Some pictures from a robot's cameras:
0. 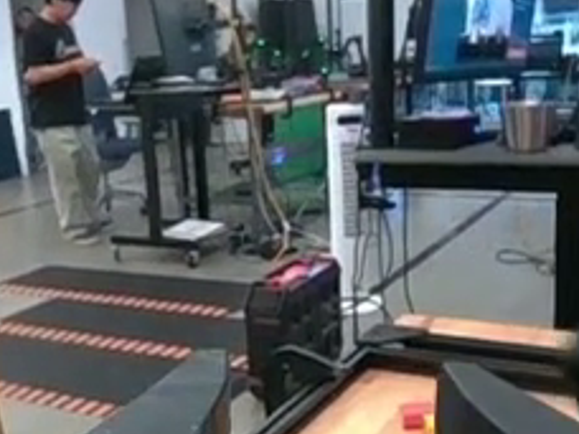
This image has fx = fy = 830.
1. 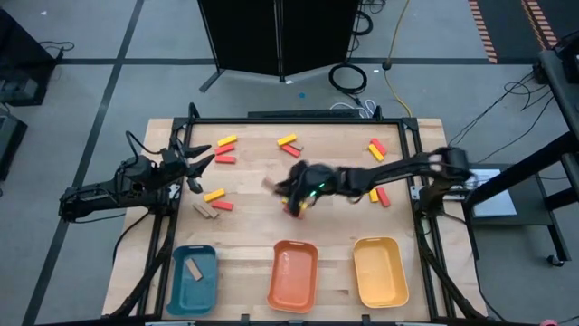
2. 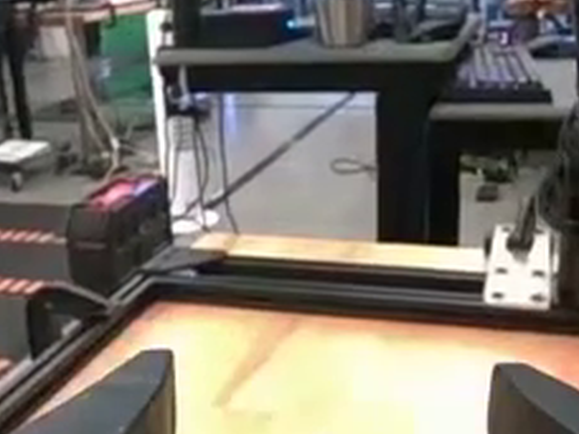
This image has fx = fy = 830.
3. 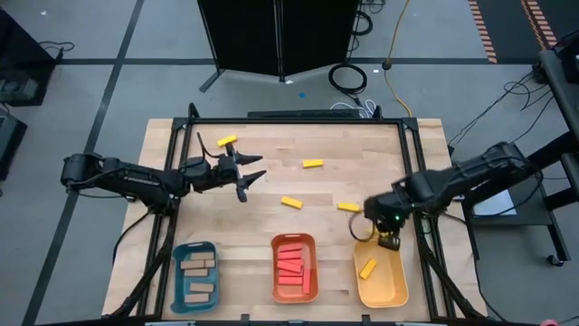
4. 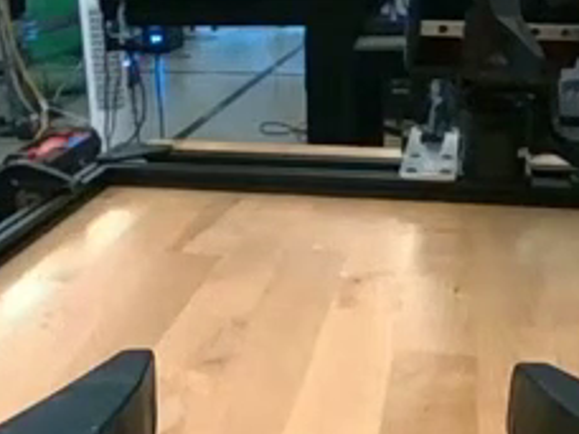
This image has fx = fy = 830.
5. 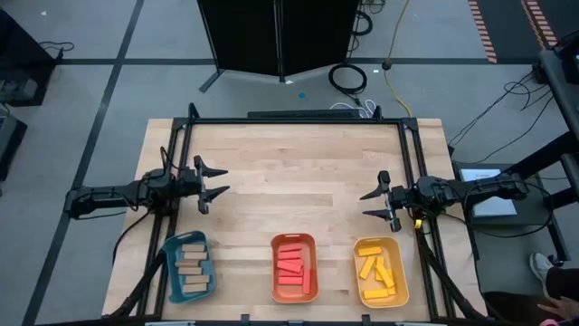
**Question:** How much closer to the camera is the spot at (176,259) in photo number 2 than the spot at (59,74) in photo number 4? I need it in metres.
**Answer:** 3.95

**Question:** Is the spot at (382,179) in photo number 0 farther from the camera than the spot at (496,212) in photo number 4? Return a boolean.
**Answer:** true

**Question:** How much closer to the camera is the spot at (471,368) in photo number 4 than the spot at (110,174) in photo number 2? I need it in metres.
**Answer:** 3.77

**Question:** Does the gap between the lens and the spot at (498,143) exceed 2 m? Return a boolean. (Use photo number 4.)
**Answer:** false

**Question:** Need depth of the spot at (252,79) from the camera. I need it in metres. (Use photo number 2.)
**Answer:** 1.26

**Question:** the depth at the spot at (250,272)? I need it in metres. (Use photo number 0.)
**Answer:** 4.32

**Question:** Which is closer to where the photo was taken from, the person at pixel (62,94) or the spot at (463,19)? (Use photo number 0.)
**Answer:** spot at (463,19)

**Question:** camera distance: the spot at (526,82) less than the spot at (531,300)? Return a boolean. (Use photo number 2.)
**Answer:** false

